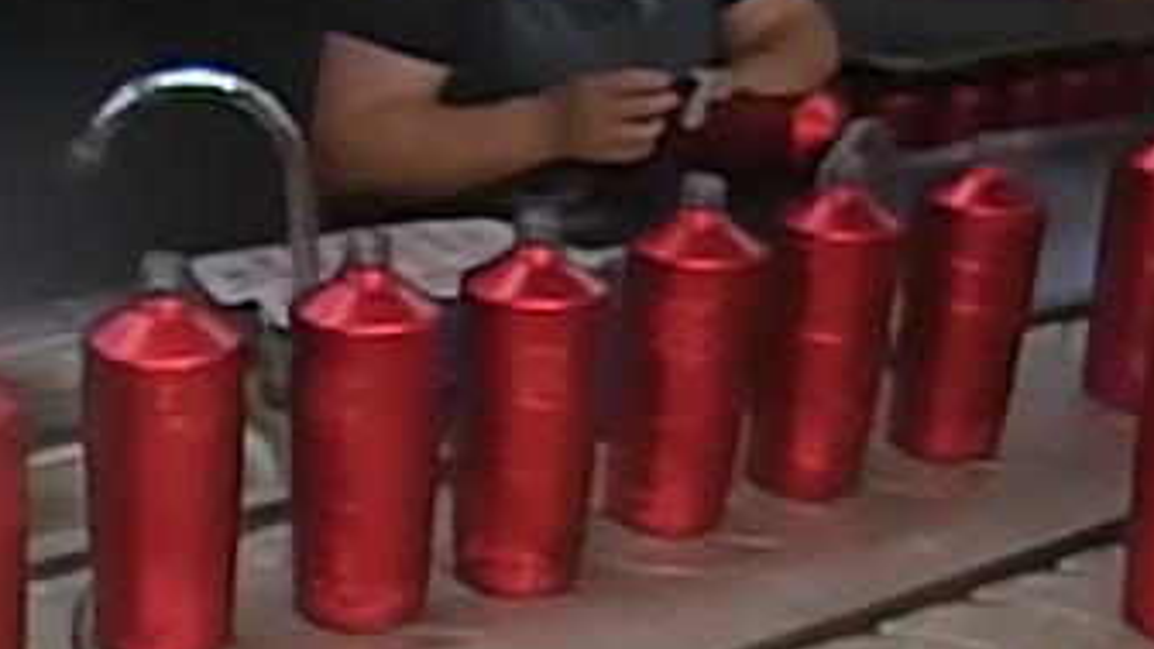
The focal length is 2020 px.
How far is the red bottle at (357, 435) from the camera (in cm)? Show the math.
Edges: (364, 237), (364, 636)
Real span ≈ 21.4 cm
Span in the image = 636 - 237 = 399 px
Depth = focal length * real span / span in the image = 2020 * 21.4 / 399 = 108.3 cm
